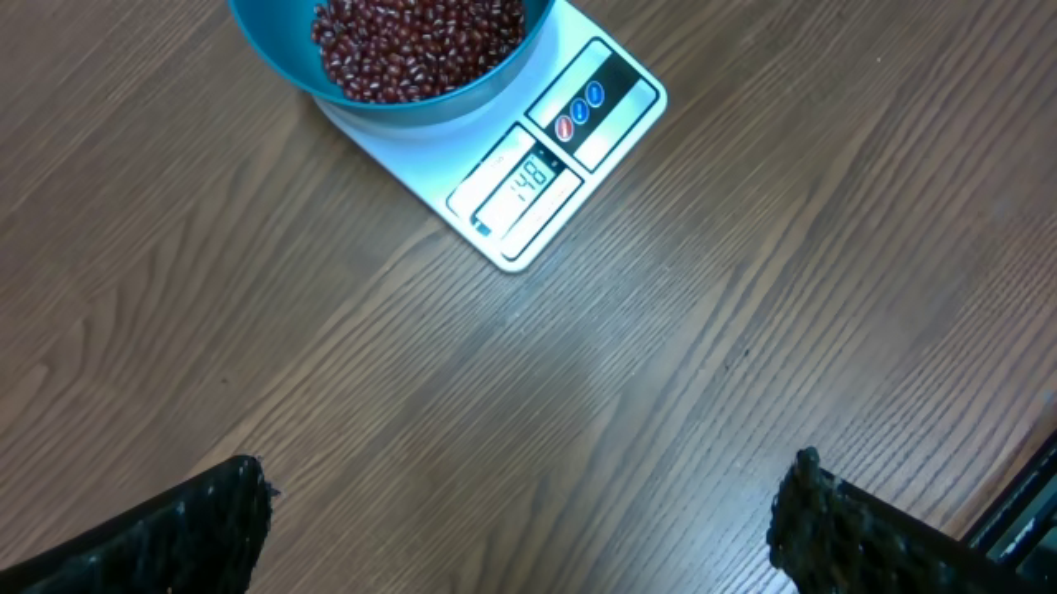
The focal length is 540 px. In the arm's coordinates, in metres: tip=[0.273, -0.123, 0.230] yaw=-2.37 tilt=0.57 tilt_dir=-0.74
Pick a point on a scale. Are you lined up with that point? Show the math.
Scale: at (545, 165)
Going straight down, the gripper lands at: (544, 398)
Error right in the image ≈ 0.000 m
Error up in the image ≈ 0.139 m
Image right, in the arm's axes = (cos(yaw), sin(yaw)) = (cos(-2.37), sin(-2.37)) = (-0.717, -0.697)
Image up, in the arm's axes = (-sin(yaw), cos(yaw)) = (0.697, -0.717)
Move = error right × image right + error up × image up = 0.000 × (-0.717, -0.697) + 0.139 × (0.697, -0.717) = (0.097, -0.100) m
Target = tip + move = (0.273, -0.123) + (0.097, -0.100) = (0.370, -0.223) m
Distance to move = √(0.097² + (-0.100)²) = 0.139 m
Lined up (within 0.02 m)? 0.139 ≥ 0.02, so no
